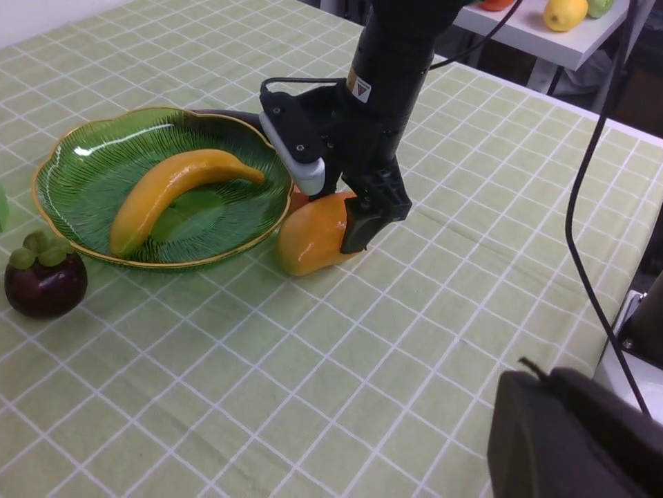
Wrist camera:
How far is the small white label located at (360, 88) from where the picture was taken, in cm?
roughly 46.8 cm
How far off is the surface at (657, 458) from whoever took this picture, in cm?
roughly 8.9 cm
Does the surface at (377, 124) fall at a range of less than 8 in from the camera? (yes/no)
no
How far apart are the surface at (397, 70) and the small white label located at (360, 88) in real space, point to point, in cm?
roughly 3.2 cm
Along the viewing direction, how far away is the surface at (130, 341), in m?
roughly 0.481 m
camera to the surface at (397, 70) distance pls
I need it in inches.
roughly 17.7 in
